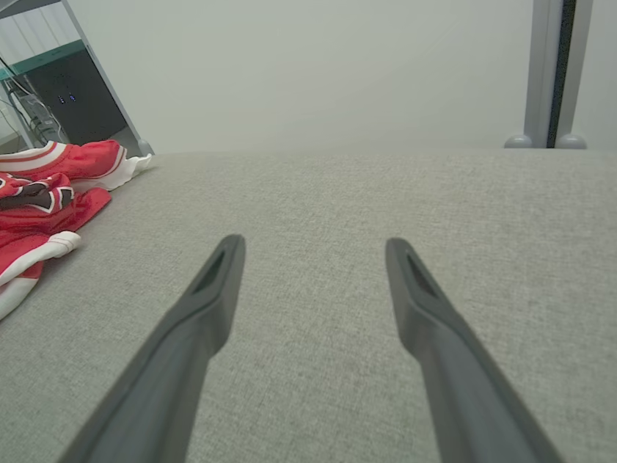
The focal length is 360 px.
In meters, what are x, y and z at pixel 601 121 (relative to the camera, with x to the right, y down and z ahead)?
(0.411, -0.155, 0.477)

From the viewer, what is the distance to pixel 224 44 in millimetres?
706

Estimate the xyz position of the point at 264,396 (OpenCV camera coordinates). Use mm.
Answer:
(-20, 77, 167)

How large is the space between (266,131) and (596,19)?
592mm

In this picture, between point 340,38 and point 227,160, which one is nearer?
point 227,160

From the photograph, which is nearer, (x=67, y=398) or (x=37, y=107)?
(x=67, y=398)

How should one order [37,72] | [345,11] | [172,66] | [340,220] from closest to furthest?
[340,220], [345,11], [172,66], [37,72]

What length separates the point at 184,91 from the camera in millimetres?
842

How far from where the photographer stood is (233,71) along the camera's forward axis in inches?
29.00

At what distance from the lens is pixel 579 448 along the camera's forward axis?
0.119 m

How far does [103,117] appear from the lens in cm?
211.2

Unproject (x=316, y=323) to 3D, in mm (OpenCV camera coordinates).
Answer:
(4, 49, 193)

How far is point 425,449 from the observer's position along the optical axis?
13.3cm

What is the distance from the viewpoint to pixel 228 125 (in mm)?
840

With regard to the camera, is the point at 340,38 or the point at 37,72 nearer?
the point at 340,38

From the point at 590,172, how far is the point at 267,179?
27.2cm

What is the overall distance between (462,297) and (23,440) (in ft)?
0.793

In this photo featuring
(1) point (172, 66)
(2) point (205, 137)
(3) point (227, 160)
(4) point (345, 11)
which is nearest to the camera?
(3) point (227, 160)

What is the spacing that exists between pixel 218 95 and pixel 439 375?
2.722ft

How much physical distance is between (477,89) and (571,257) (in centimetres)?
43.2

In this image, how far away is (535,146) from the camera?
1.776 feet

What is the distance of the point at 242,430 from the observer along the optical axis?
158 mm

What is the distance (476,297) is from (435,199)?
10.0cm
